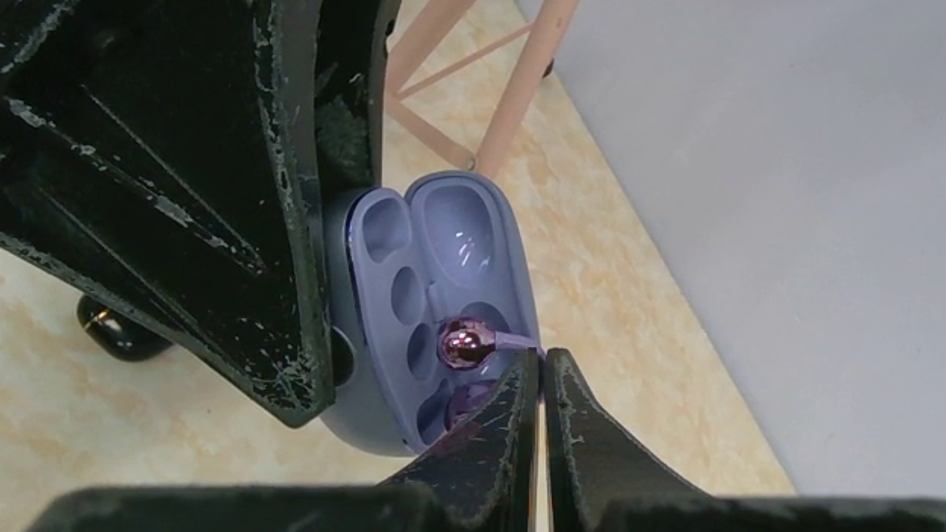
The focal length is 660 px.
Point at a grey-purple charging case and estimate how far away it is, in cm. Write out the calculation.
Location: (425, 252)
Endpoints: (331, 311), (535, 314)
Apparent size = √((535 - 331)² + (314 - 311)²) = 204 px
Actual size ≈ 4.8 cm
Depth = focal length × actual size / apparent size = 660 × 4.8 / 204 = 15.5 cm
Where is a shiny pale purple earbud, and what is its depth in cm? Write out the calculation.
Location: (469, 340)
Endpoints: (438, 343), (535, 343)
Apparent size = 535 - 438 = 97 px
Actual size ≈ 2.3 cm
Depth = focal length × actual size / apparent size = 660 × 2.3 / 97 = 15.6 cm
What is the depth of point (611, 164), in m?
0.603
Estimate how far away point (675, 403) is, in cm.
55.9
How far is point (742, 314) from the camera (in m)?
0.586
